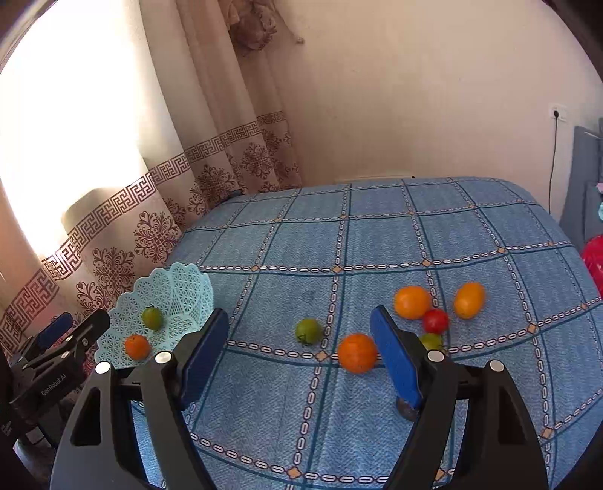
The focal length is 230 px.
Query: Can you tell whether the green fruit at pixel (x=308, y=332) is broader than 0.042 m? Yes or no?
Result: no
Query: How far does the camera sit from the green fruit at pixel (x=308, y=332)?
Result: about 0.233 m
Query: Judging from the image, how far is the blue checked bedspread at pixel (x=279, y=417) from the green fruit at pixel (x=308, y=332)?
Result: about 0.097 m
